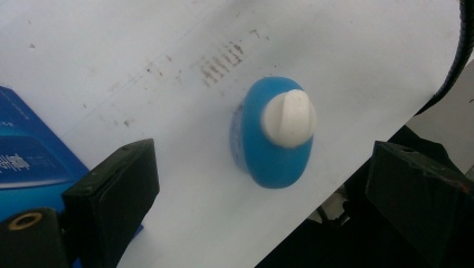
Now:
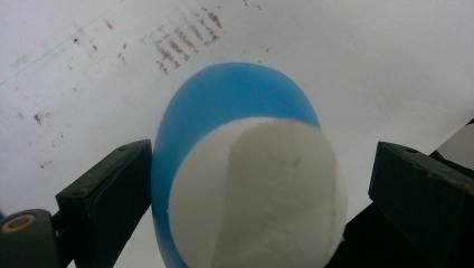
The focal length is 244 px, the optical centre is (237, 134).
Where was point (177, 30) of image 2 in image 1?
[214, 58]
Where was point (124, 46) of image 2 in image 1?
[180, 71]
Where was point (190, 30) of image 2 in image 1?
[222, 57]
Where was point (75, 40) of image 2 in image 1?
[148, 70]
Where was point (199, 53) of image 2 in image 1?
[230, 71]
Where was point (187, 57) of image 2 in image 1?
[222, 75]
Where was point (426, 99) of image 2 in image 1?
[392, 91]
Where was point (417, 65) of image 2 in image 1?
[382, 67]
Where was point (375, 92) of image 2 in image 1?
[354, 89]
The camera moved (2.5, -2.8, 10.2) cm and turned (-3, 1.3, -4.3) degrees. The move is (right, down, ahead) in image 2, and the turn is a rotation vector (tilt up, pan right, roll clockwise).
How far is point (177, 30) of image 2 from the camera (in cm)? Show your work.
In image 1: (214, 58)
Lens distortion: small
Corrected for the turn = (214, 58) rotated by (3, -1.3, 4.3) degrees = (214, 42)
Parallax in x = 214 - 177 = 37 px
Pixels from centre = 214 - 237 = -23 px
Depth = (focal length * move right - pixels from centre * move ahead) / parallax = (244 * 2.5 - (-23) * 10.2) / 37 = (610 - (-234.6)) / 37 = 844.6 / 37 = 22.8 cm
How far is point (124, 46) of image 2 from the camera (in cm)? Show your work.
In image 1: (180, 71)
Lens distortion: small
Corrected for the turn = (180, 71) rotated by (3, -1.3, 4.3) degrees = (179, 52)
Parallax in x = 179 - 124 = 55 px
Pixels from centre = 179 - 237 = -58 px
Depth = (focal length * move right - pixels from centre * move ahead) / parallax = (244 * 2.5 - (-58) * 10.2) / 55 = (610 - (-591.6)) / 55 = 1201.6 / 55 = 21.8 cm
